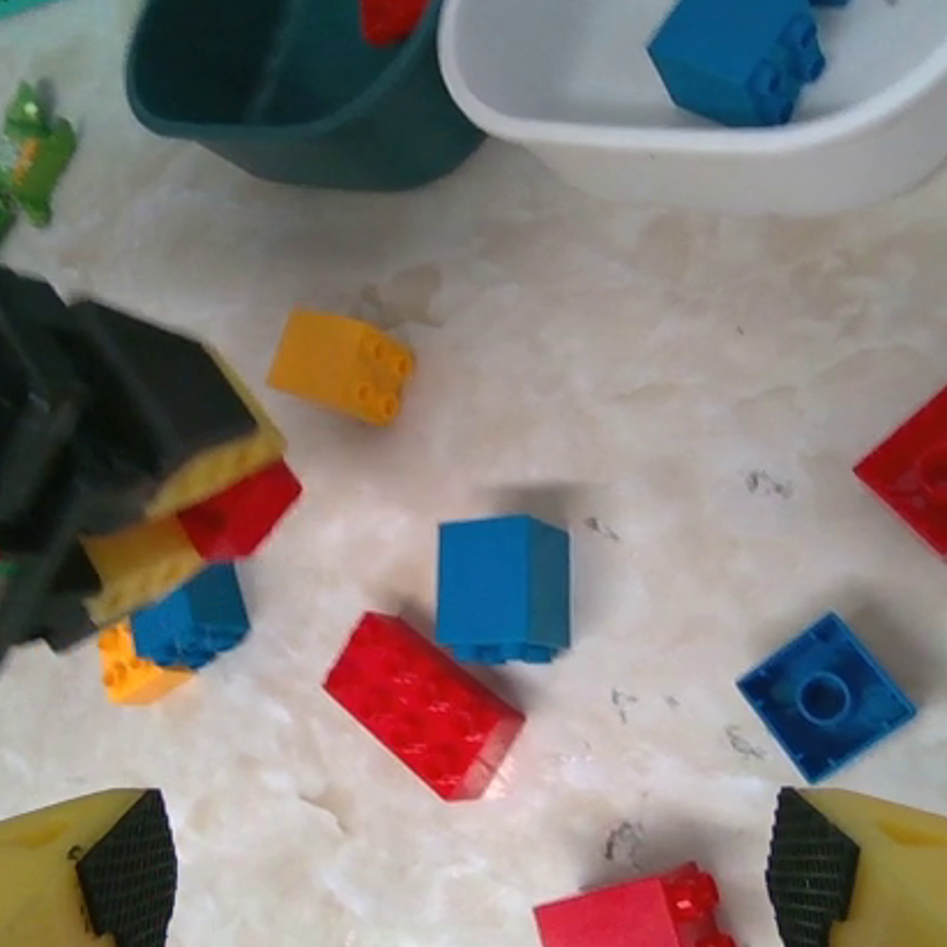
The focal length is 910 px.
**From the camera's view, which way should the gripper move to reach the flat blue square: right or left?**
right

**When shrinking the frame from the right edge only, which survives the crop longest, the flat blue square or the red block seen at column 422, row 701?**
the red block

